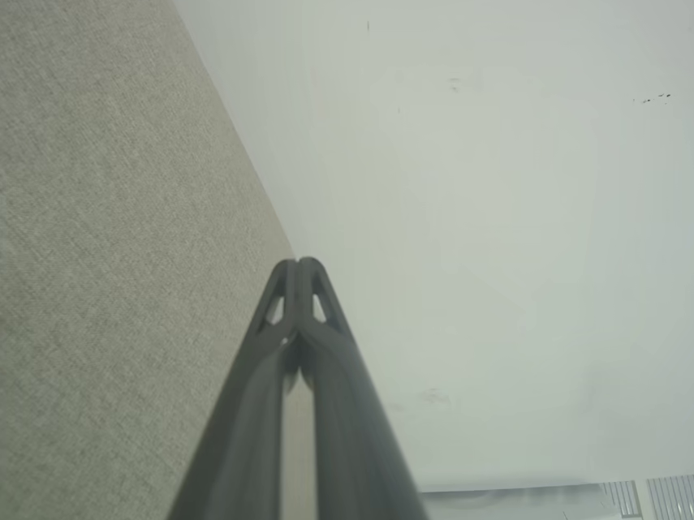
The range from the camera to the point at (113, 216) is 19.8 cm.
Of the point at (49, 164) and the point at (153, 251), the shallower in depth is the point at (49, 164).
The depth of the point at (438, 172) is 63.2 cm.
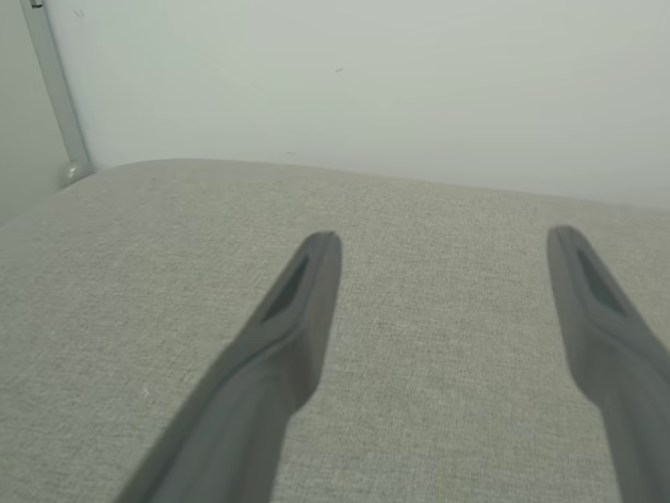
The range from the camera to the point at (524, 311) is 29.7 cm.
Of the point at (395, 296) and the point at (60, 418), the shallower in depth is the point at (60, 418).
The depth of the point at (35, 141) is 71.3 cm.
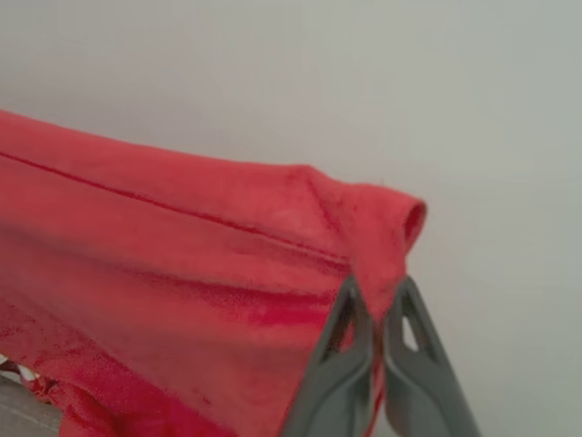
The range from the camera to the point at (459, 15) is 19.4 cm.
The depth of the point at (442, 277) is 25.9 cm.
